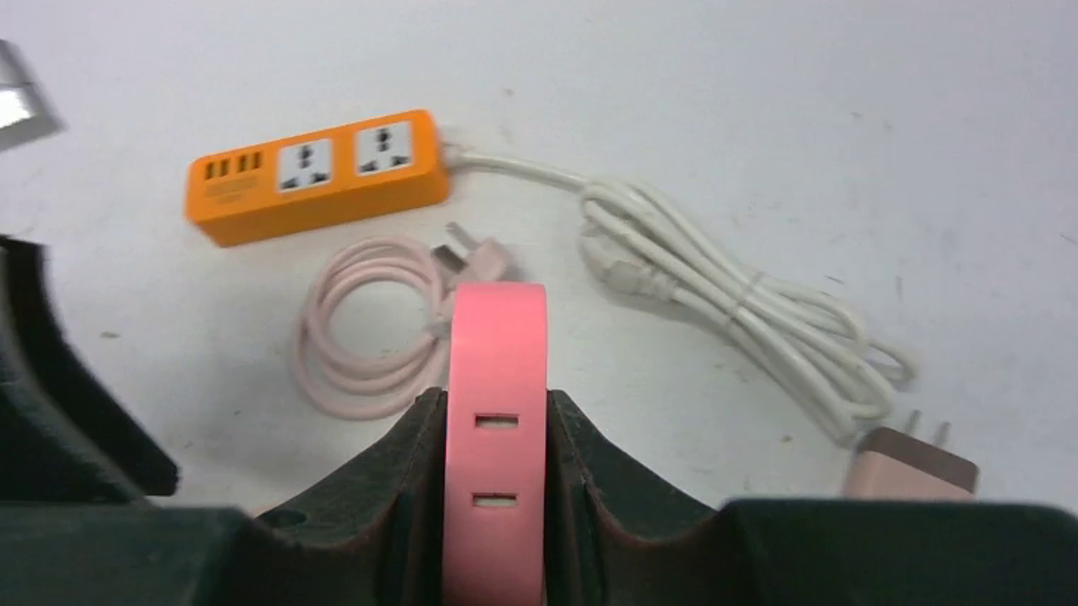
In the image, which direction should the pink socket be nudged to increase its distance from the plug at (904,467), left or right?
left
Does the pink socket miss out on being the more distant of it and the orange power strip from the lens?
yes
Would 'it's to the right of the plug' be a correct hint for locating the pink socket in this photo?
no
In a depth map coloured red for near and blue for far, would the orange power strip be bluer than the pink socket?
yes
